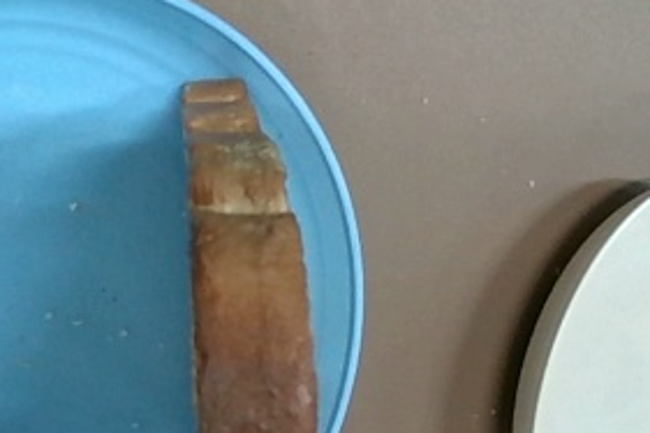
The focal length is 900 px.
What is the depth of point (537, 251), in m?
0.381
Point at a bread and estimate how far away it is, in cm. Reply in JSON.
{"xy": [253, 320], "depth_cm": 13.6}
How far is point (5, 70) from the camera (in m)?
0.223
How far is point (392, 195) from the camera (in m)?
0.324
